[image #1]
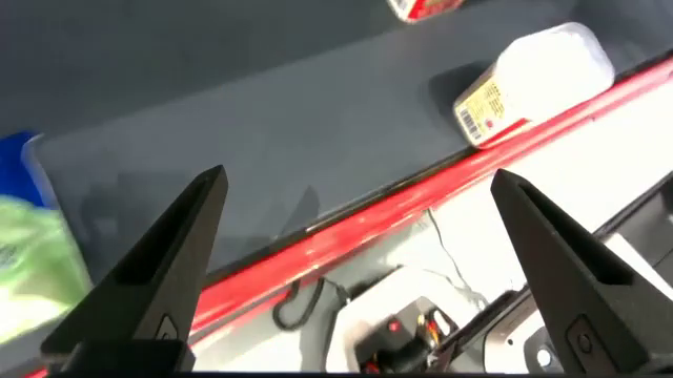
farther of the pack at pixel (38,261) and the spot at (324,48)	the spot at (324,48)
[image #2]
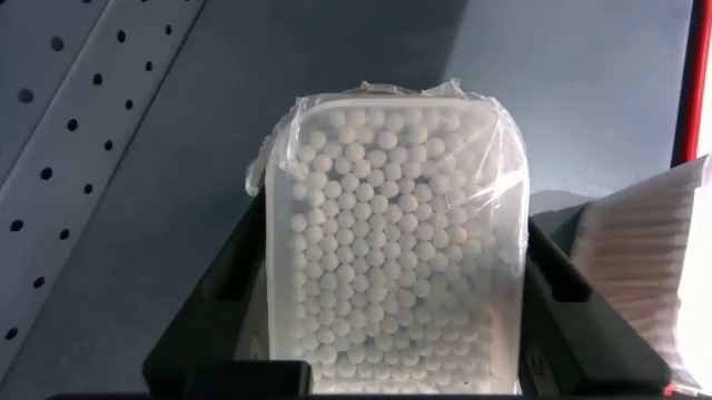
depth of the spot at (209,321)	83 mm
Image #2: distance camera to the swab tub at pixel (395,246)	105 mm
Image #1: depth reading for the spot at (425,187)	315 mm
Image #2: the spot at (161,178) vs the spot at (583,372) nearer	the spot at (583,372)
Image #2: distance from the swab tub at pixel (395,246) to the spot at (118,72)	178 mm
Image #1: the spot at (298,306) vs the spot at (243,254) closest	the spot at (243,254)
